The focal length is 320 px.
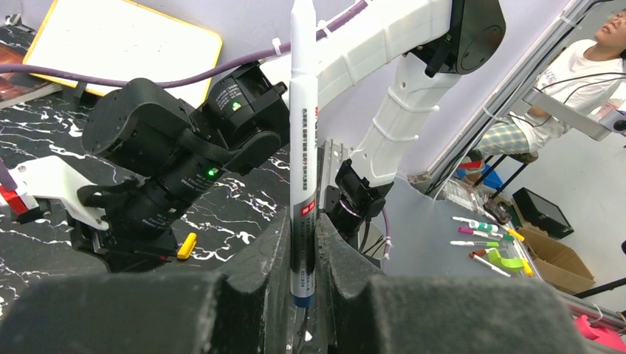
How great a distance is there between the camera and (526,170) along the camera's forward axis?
2566 mm

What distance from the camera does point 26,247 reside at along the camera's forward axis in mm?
367

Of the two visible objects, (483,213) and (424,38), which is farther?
(483,213)

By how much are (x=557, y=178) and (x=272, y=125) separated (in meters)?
2.82

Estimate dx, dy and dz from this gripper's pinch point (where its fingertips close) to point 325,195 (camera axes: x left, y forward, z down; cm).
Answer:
(-4.0, 50.3, 1.2)

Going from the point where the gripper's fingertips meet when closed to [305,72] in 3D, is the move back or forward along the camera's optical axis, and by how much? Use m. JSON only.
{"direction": "back", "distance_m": 0.043}

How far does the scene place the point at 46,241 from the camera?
38.0 cm

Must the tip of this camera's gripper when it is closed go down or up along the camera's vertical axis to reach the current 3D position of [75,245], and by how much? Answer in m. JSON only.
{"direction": "down", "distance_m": 0.039}

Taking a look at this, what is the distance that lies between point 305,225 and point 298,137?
34 mm

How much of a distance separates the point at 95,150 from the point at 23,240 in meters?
0.24

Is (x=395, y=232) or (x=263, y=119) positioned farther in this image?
(x=395, y=232)

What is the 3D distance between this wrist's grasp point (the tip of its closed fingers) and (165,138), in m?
0.16

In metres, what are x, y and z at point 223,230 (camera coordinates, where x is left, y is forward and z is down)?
(0.130, 0.495, 0.078)

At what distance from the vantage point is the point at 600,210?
208.0 centimetres

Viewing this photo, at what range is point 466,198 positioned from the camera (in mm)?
875

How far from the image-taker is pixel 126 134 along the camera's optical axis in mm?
231

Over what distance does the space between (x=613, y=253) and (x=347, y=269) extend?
270.5 centimetres

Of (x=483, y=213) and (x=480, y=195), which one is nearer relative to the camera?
(x=483, y=213)

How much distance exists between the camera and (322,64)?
0.28 meters

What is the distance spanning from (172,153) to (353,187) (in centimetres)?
30.6

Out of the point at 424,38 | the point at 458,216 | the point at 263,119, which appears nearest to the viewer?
the point at 263,119

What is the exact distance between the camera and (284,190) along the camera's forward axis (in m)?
0.62

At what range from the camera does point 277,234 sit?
11.1 centimetres

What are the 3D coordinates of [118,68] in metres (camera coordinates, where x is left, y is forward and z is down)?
(0.353, 0.591, -0.208)

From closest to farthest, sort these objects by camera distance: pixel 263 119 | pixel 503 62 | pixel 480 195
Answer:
1. pixel 263 119
2. pixel 503 62
3. pixel 480 195

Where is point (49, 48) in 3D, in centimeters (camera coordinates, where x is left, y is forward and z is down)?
(45.6, 55.8, -23.3)

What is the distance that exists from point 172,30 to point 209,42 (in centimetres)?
7.4
